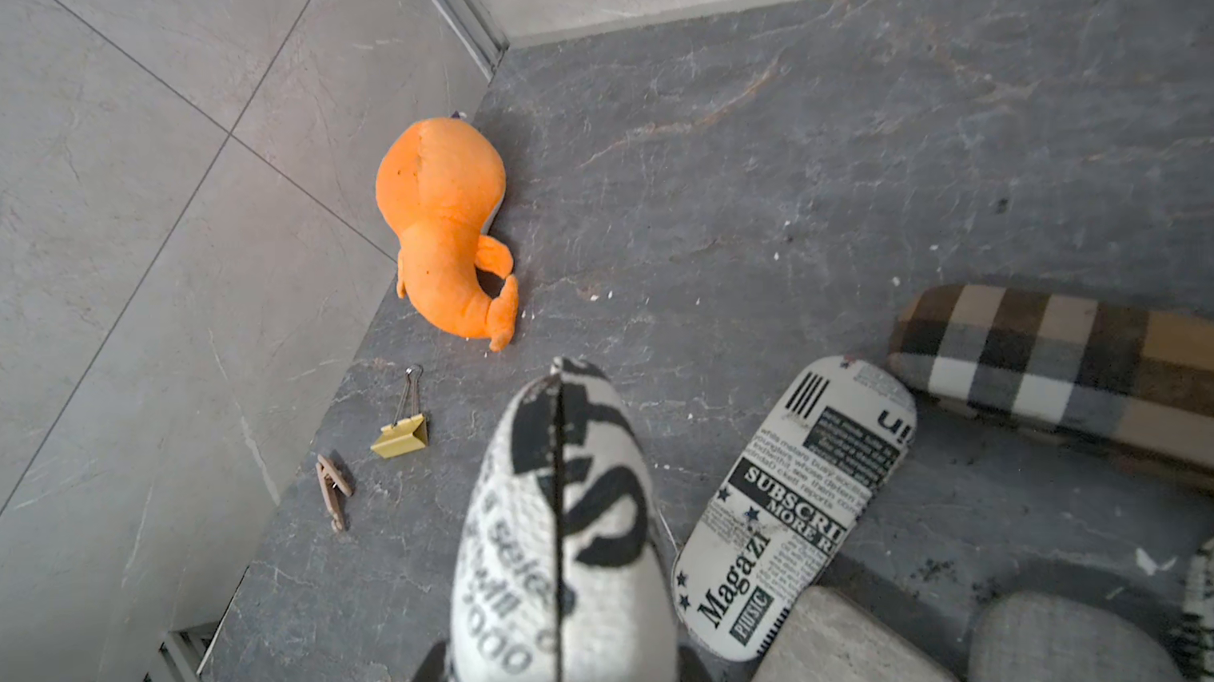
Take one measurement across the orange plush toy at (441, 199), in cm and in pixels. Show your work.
Physical span ≈ 18.2 cm
Endpoints: (433, 119), (457, 334)
Span in the image = sqrt((457 - 433)^2 + (334 - 119)^2) = 216 px
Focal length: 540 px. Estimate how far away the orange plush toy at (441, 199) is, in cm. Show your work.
Depth = focal length * physical span / span in the image = 540 * 18.2 / 216 = 45.5 cm
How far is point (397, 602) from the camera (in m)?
0.420
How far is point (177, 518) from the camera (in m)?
0.540
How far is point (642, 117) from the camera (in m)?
0.477
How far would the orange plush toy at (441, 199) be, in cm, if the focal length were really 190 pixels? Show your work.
Depth = focal length * physical span / span in the image = 190 * 18.2 / 216 = 16.0 cm
